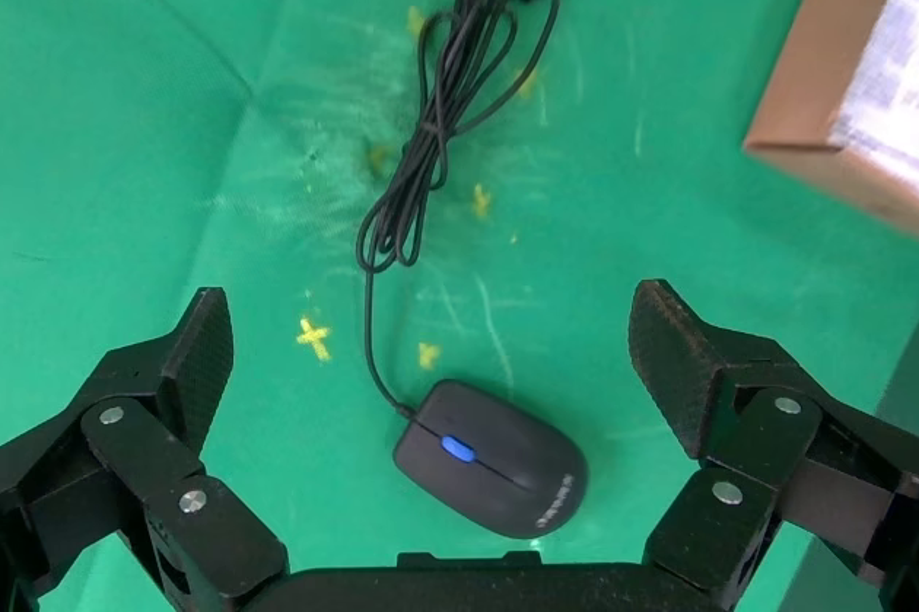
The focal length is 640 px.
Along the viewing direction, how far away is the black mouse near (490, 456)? About 11.4 inches.
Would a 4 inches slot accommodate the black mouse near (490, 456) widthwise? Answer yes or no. yes
